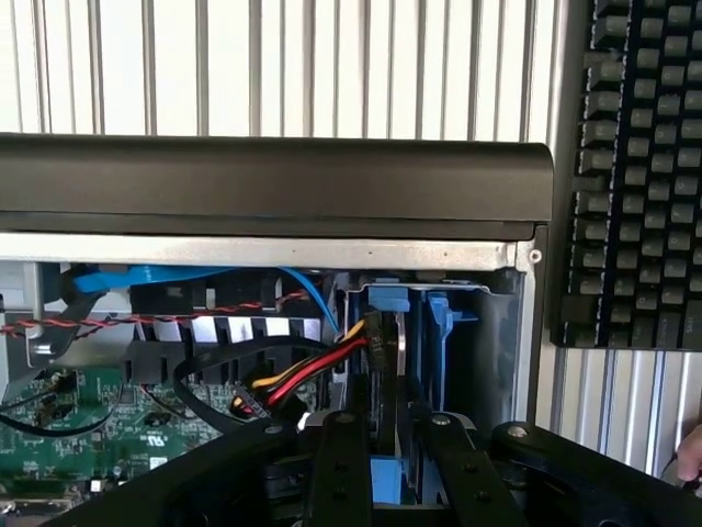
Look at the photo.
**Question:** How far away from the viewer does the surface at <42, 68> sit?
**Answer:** about 322 millimetres

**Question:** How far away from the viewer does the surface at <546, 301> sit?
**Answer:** about 334 millimetres

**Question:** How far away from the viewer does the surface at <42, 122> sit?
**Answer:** about 326 millimetres

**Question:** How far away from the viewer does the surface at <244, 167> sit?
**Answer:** about 157 millimetres

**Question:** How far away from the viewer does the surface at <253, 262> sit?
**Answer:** about 162 millimetres

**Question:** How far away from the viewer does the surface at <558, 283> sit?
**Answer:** about 323 millimetres

